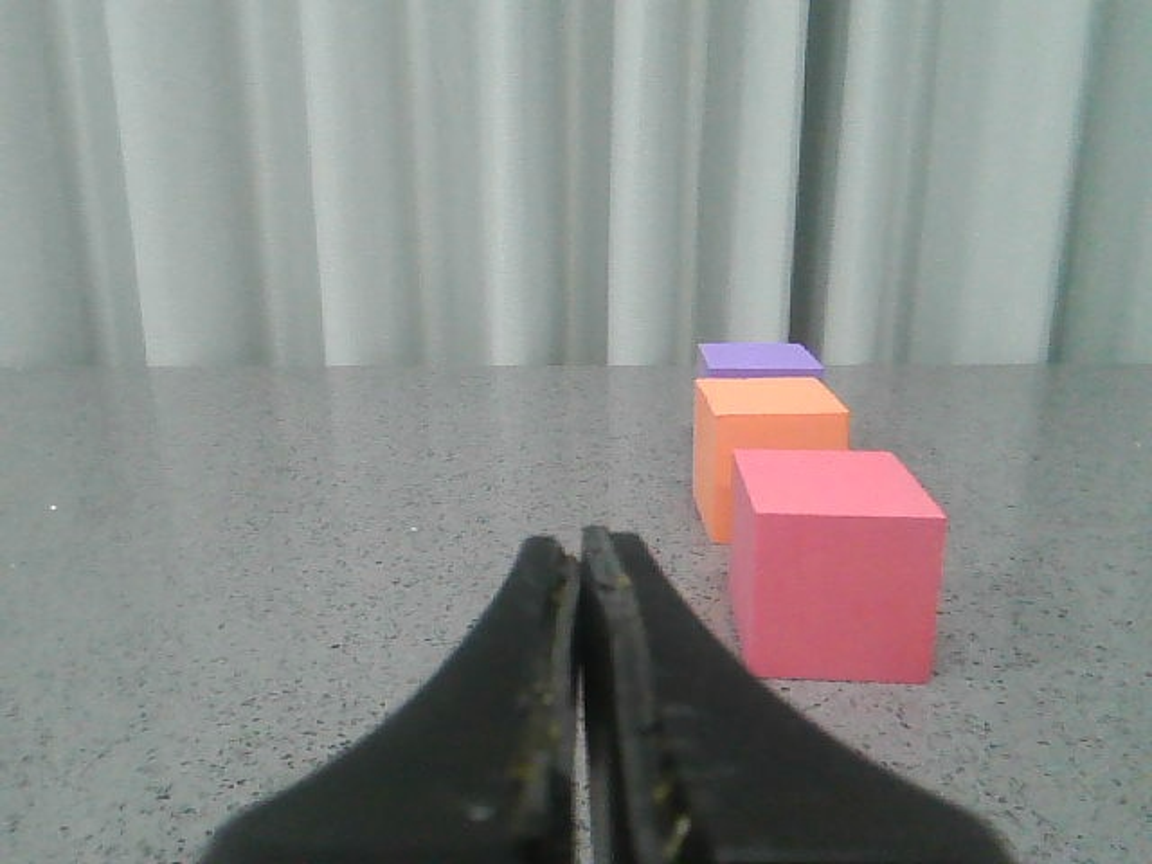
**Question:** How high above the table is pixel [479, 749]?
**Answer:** 13.0 cm

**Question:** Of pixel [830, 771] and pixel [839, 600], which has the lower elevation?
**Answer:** Pixel [839, 600]

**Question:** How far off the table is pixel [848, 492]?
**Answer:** 6.1 cm

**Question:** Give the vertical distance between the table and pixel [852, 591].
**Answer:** 3.3 cm

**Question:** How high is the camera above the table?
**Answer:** 17.4 cm

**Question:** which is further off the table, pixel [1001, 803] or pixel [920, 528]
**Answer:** Pixel [920, 528]

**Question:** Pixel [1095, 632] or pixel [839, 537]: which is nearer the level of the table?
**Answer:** Pixel [1095, 632]

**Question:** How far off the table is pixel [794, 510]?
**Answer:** 6.0 cm

